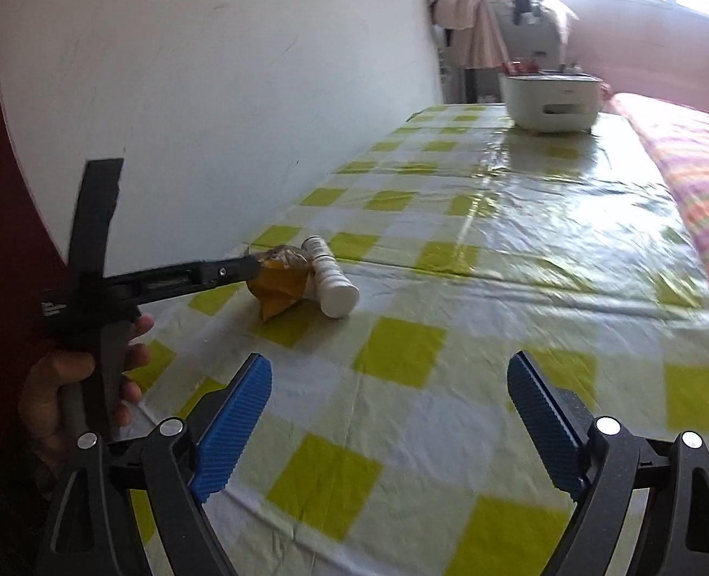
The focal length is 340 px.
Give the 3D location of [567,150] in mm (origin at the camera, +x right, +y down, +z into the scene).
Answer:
(358, -233, 449)

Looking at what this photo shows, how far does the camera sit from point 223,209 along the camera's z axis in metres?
0.618

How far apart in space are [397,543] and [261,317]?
0.230 metres

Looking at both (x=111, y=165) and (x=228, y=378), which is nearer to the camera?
(x=111, y=165)

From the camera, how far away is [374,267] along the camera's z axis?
327 millimetres

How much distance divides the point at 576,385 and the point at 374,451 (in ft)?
0.444

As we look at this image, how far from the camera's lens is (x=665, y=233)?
0.798 feet

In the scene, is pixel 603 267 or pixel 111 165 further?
pixel 603 267

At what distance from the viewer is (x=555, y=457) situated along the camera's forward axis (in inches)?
2.77

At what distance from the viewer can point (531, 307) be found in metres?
0.236

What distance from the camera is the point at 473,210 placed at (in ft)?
1.200

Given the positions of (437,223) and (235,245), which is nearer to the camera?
(437,223)

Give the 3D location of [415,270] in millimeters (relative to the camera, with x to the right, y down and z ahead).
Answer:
(57, -16, 308)

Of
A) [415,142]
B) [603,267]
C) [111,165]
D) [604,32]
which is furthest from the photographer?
[604,32]

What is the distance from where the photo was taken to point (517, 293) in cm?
25.2

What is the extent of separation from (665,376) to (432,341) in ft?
0.588

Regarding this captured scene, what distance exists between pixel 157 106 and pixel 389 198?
436 millimetres

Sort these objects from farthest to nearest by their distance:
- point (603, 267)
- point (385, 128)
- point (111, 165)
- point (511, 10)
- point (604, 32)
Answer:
point (604, 32)
point (511, 10)
point (385, 128)
point (603, 267)
point (111, 165)

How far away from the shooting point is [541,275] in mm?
258

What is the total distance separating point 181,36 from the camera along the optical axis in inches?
16.42

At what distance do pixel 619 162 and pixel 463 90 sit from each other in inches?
59.03

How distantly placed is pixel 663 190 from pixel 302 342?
50.5 centimetres

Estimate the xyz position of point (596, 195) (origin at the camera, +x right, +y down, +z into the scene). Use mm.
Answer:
(305, -116, 331)
